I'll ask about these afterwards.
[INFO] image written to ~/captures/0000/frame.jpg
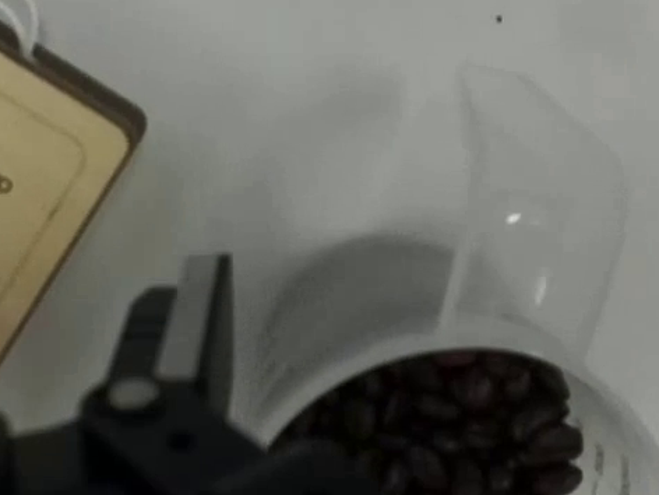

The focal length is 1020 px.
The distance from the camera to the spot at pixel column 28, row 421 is 10.8 in.
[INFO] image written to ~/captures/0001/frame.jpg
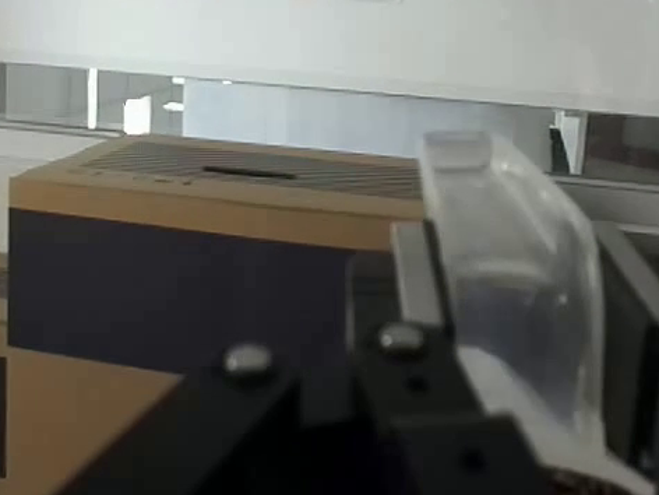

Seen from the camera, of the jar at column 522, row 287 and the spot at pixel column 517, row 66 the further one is the spot at pixel column 517, row 66.
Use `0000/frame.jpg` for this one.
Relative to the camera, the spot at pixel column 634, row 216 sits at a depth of 10.5 in.
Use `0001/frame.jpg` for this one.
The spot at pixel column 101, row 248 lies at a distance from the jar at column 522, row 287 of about 31.9 in.
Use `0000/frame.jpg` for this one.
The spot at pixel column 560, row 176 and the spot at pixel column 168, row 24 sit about 4.2 in from each other.
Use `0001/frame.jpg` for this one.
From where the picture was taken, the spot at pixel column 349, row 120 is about 95.2 in away.
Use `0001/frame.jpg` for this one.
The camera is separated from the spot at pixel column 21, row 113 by 99.3 in.
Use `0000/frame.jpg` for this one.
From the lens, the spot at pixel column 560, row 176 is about 10.3 in away.
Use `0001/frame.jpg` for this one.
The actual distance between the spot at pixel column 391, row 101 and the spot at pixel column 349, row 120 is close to 4.3 in.
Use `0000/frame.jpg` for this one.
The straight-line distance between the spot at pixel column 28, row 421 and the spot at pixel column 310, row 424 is 3.5 in.
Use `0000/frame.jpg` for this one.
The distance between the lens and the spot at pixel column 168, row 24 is 9.7 in.
